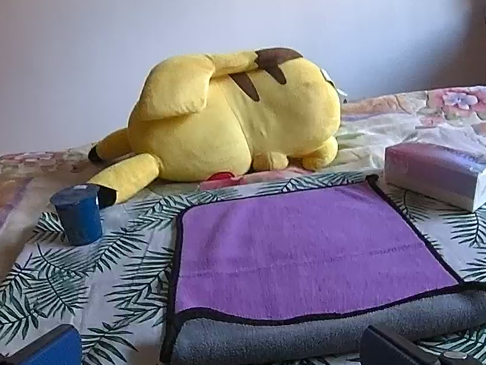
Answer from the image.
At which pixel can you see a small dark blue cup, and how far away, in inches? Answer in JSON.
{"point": [78, 211], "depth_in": 20.4}
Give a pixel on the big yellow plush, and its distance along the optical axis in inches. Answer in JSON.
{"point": [236, 115], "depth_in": 28.1}
